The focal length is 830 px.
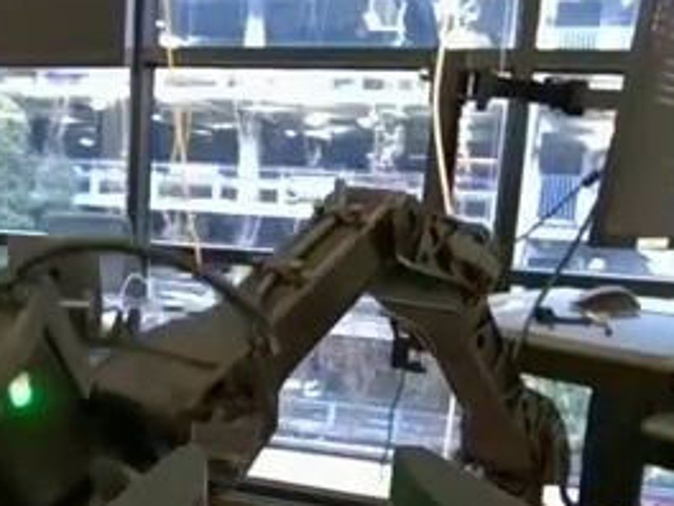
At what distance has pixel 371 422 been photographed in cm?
325.6

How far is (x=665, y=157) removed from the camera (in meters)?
1.110

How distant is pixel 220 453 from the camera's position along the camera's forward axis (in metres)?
0.320

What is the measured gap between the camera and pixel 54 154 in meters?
3.455

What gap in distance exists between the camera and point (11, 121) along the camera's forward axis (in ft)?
11.313

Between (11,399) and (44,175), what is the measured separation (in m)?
3.428

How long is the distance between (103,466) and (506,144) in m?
3.314

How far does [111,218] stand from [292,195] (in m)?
0.781

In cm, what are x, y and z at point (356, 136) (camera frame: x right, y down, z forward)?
(6.0, -45.6, 340.3)

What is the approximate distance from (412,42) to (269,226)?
901 mm

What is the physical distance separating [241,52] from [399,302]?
118.07 inches

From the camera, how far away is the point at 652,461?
1.085 meters

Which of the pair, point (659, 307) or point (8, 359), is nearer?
point (8, 359)

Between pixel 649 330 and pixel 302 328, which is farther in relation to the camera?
pixel 649 330

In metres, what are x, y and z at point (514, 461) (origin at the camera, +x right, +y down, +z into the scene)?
(0.150, 0.180, 0.724)

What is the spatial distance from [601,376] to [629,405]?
0.161 ft

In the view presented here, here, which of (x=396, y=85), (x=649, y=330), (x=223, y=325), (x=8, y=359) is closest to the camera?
(x=8, y=359)

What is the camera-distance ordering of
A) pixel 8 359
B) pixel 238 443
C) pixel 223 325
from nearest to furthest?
1. pixel 8 359
2. pixel 238 443
3. pixel 223 325

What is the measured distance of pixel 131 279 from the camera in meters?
2.566

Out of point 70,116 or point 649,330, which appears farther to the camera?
point 70,116

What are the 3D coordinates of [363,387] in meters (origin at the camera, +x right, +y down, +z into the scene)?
(0.095, 0.528, 3.257)

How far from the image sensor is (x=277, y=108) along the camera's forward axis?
3.418m

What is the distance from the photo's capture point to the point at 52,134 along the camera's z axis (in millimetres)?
3450
